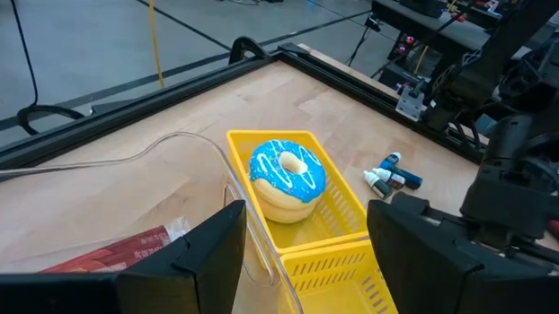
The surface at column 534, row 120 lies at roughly 10 in from the camera.
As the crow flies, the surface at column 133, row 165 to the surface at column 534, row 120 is 15 in.
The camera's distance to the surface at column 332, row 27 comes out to 182 in.
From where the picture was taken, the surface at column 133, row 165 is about 12 in away.
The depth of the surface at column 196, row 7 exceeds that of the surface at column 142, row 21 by 29 in.
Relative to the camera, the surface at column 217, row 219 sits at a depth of 3 in.
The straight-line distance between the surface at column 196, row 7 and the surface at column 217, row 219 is 156 in.
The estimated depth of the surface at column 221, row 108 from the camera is 18 in.
